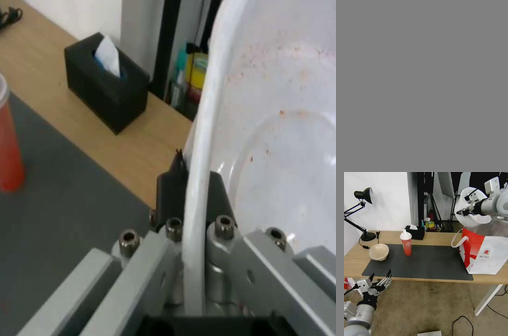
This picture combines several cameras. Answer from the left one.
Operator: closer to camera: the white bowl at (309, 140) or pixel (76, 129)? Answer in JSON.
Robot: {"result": "white bowl at (309, 140)"}
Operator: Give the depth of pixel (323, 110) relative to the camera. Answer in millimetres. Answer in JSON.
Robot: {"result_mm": 172}
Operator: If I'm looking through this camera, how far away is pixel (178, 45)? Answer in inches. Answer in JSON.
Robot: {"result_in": 33.9}
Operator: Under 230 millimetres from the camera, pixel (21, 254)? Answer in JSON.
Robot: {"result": false}
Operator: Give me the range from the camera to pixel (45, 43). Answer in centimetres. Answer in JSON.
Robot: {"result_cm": 72.6}
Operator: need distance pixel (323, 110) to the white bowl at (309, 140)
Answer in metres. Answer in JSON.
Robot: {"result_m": 0.019}
